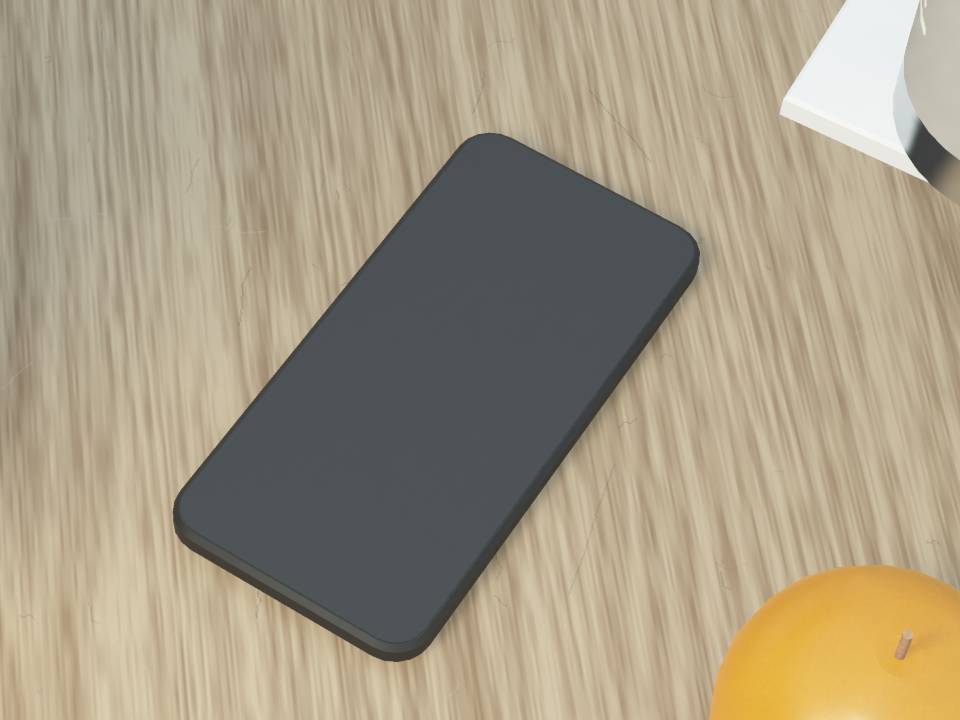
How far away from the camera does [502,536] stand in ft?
2.48

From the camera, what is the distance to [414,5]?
0.86 m

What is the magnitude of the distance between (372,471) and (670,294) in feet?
0.33

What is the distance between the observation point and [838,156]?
84.3 centimetres

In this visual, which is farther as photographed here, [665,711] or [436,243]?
[436,243]

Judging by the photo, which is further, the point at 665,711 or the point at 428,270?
the point at 428,270

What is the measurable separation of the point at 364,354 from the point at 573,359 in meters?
0.06

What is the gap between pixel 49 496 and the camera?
0.76 meters

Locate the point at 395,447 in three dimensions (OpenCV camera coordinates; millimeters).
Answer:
(-22, 23, 767)

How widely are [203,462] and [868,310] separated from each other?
0.19 metres

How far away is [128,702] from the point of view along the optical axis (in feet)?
2.39

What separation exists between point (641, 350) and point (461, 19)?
129mm

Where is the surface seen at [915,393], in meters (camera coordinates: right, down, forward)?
(0.120, 0.009, 0.798)

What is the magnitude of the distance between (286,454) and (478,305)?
0.235ft

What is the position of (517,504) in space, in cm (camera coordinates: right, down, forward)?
(1.0, 3.8, 76.0)

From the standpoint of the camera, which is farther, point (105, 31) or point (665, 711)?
point (105, 31)

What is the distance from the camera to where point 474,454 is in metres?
0.77

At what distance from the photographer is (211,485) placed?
75.7cm

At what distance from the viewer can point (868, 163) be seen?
84.2 cm

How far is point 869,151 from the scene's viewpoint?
0.71 metres

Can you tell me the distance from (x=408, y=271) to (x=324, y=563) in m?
0.10
